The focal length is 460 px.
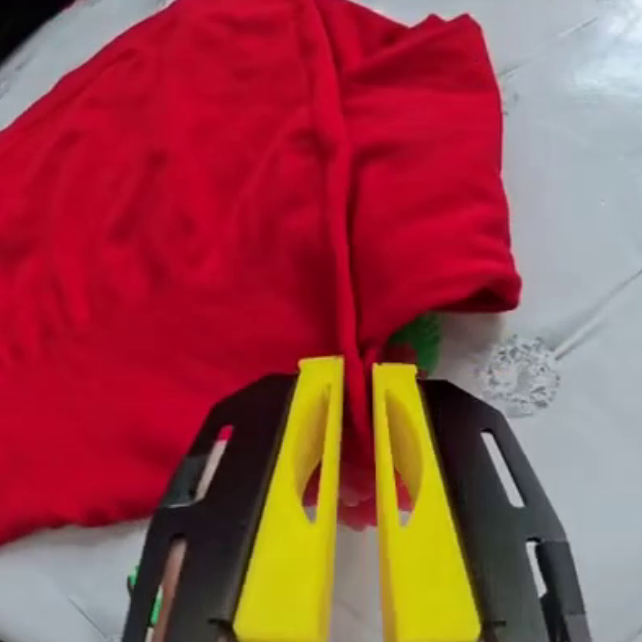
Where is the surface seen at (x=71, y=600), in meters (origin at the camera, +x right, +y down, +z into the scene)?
(-0.163, 0.170, 0.233)

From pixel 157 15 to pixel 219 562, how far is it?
37.9 centimetres

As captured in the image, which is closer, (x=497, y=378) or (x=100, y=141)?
(x=497, y=378)

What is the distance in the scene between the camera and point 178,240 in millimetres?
237

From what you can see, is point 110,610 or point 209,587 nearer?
point 209,587

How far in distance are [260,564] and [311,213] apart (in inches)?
6.47

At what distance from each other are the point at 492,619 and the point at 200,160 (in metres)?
0.250

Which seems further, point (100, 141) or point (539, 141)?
point (100, 141)

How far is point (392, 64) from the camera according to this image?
0.224m

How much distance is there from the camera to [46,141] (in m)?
0.293

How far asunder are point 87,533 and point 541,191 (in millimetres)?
313

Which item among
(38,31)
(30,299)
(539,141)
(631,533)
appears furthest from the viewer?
(38,31)

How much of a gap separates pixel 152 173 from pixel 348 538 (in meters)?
0.222

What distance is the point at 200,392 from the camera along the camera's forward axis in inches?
9.01

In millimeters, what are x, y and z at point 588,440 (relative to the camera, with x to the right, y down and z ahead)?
(115, 50, 172)

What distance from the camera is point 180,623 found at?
0.060 meters

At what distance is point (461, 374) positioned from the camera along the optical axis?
0.644 ft

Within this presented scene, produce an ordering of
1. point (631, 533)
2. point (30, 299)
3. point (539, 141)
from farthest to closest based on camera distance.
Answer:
point (30, 299) > point (539, 141) > point (631, 533)

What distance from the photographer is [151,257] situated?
0.242m

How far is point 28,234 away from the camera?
0.907 ft

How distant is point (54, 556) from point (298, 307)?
224mm

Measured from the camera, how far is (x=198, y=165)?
24.5 centimetres

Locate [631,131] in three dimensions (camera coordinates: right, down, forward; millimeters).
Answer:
(158, -103, 194)
